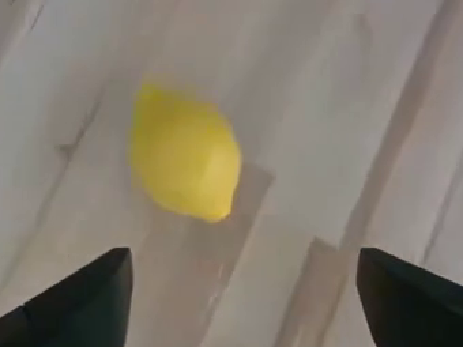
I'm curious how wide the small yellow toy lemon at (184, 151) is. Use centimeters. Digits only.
4.6
